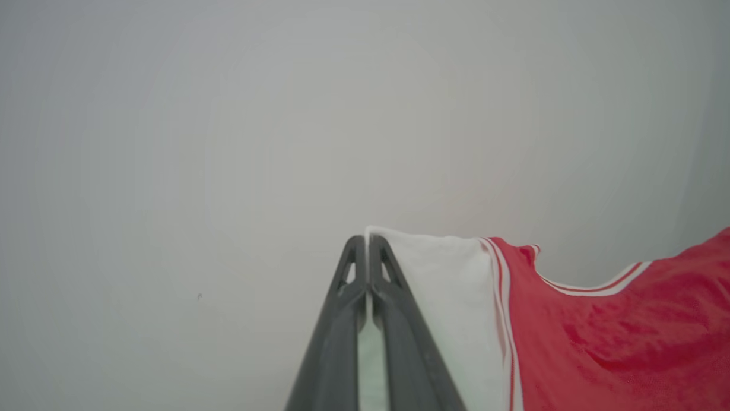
depth at the surface at (114, 61): 11.7 inches
closest between the surface at (147, 280) and the surface at (521, 22): the surface at (147, 280)
nearer to lens (the plain pale wall at (227, 113) / the surface at (559, 156)): the plain pale wall at (227, 113)
depth order the surface at (564, 263) vs the surface at (54, 122) - farther: the surface at (564, 263)
